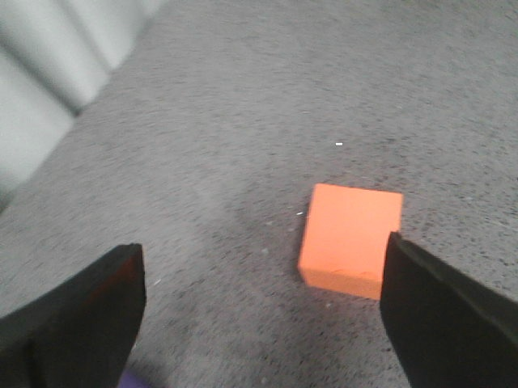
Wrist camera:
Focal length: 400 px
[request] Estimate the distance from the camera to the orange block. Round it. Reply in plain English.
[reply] About 27cm from the camera.
